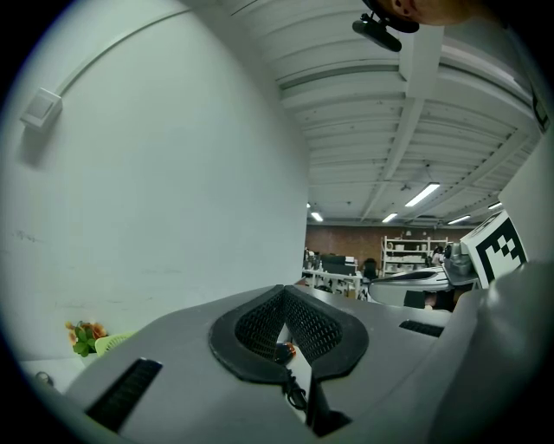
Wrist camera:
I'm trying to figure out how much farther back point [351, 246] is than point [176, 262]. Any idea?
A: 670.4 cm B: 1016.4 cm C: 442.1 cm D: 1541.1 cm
C

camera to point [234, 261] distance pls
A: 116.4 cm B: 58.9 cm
B

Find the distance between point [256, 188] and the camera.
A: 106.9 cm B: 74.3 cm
B

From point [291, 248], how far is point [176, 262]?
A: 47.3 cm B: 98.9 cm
B

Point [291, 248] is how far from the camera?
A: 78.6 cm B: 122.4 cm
B

